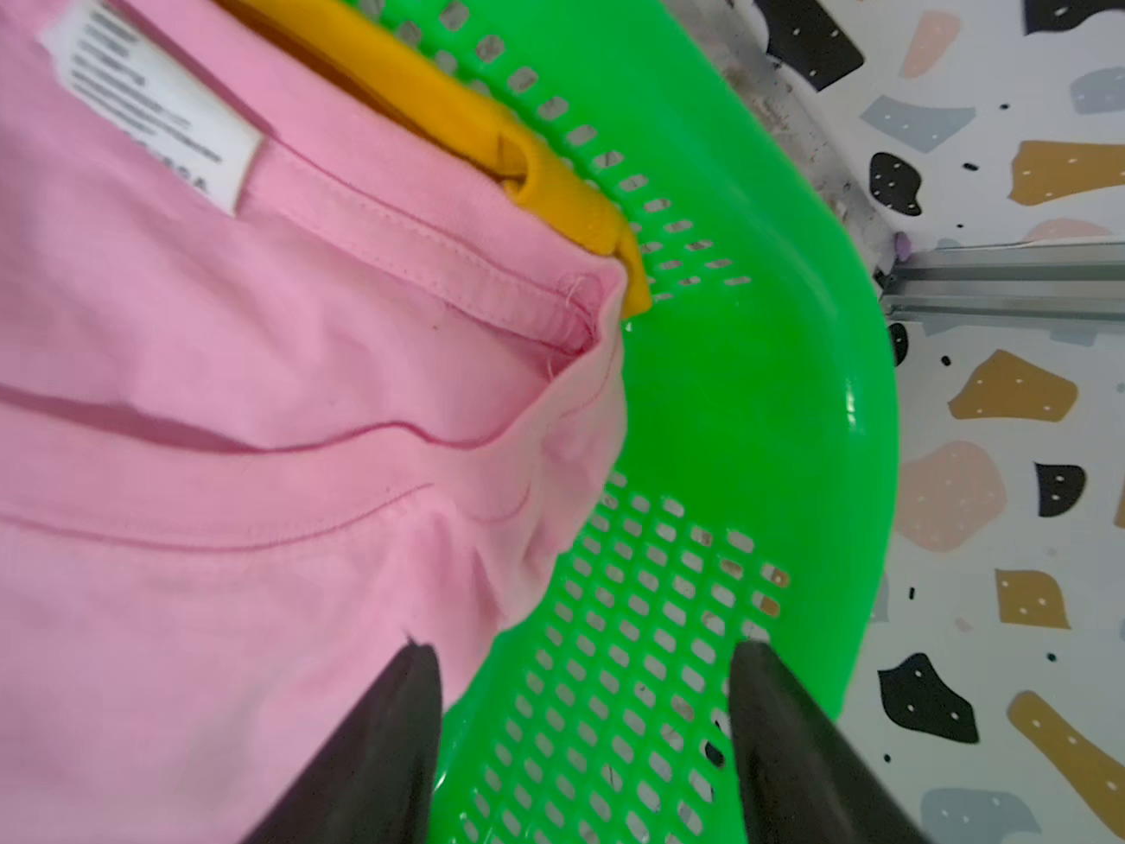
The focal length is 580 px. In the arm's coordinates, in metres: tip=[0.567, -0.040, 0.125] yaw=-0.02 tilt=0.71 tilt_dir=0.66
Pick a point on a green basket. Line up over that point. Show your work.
Green basket: pixel (735, 534)
Going straight down, the gripper lands at: (487, 576)
Offset right in the image ≈ 0.075 m
Offset up in the image ≈ -0.002 m
Image right, in the arm's axes = (cos(yaw), sin(yaw)) = (cos(-0.02), sin(-0.02)) = (1.000, -0.020)
Image up, in the arm's axes = (-sin(yaw), cos(yaw)) = (0.020, 1.000)
Move = offset right * image right + offset up * image up = 0.075 * (1.000, -0.020) + (-0.002) * (0.020, 1.000) = (0.075, -0.004) m
New position = tip + move = (0.567, -0.040) + (0.075, -0.004) = (0.642, -0.044) m
Length of the move = sqrt(0.075^2 + (-0.004)^2) = 0.075 m
Lined up to begin with (within 0.02 m)? 0.075 >= 0.02, so no
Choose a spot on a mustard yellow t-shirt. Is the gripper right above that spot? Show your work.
Mustard yellow t-shirt: pixel (292, 9)
Going straight down, the gripper lands at: (487, 576)
Offset right in the image ≈ -0.039 m
Offset up in the image ≈ 0.102 m
Image right, in the arm's axes = (cos(yaw), sin(yaw)) = (cos(-0.02), sin(-0.02)) = (1.000, -0.020)
Image up, in the arm's axes = (-sin(yaw), cos(yaw)) = (0.020, 1.000)
Move = offset right * image right + offset up * image up = -0.039 * (1.000, -0.020) + 0.102 * (0.020, 1.000) = (-0.037, 0.103) m
New position = tip + move = (0.567, -0.040) + (-0.037, 0.103) = (0.530, 0.063) m
Length of the move = sqrt((-0.037)^2 + 0.103^2) = 0.109 m
Lined up (within 0.02 m)? 0.109 >= 0.02, so no
